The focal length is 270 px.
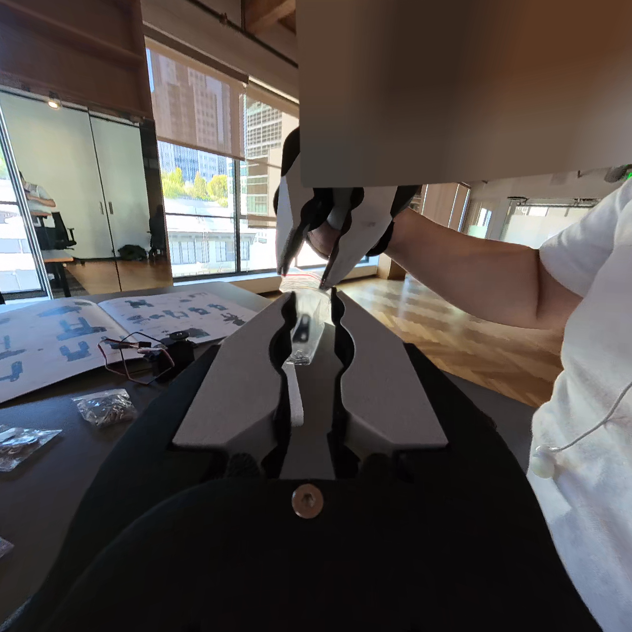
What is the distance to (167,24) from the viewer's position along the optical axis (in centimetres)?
250.5

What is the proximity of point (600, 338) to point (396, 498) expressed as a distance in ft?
0.795

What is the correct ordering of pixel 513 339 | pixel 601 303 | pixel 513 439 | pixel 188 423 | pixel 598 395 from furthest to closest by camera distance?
pixel 513 339
pixel 513 439
pixel 601 303
pixel 598 395
pixel 188 423

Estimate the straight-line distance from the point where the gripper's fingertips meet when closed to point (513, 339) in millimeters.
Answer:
4045

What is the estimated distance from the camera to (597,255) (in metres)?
0.260

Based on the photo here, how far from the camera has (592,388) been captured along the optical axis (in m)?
0.184

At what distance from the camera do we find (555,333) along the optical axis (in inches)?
144.30

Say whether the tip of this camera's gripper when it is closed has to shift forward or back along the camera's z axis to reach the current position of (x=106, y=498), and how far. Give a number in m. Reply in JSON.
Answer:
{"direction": "back", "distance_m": 0.099}

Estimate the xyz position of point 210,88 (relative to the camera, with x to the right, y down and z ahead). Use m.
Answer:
(-1.204, -2.601, 3.026)

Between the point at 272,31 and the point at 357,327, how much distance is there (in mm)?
4640

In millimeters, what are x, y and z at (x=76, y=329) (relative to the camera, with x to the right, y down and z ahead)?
(-344, 19, 381)

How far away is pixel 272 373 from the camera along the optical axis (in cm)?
8.3

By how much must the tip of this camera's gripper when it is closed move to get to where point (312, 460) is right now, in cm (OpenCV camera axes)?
(-0.2, 13.2, 6.4)

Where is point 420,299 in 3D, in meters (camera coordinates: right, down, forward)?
(1.927, -0.299, 4.873)

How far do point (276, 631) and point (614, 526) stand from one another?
0.611 ft

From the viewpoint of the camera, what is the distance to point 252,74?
3.161 metres

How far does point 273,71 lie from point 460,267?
433.0cm

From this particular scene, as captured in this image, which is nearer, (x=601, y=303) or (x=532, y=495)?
(x=532, y=495)

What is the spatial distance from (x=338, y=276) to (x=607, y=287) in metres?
0.222

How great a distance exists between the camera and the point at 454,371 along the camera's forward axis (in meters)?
2.479

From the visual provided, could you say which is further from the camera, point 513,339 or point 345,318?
point 513,339

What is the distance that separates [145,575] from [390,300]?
4.799 metres

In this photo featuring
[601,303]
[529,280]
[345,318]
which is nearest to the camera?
[345,318]

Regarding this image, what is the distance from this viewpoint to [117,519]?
51 millimetres

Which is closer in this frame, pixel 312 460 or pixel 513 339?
pixel 312 460

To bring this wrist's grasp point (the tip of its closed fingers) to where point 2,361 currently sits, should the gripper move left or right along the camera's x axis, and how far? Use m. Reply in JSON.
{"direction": "left", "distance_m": 0.363}

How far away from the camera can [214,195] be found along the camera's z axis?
140.90 inches
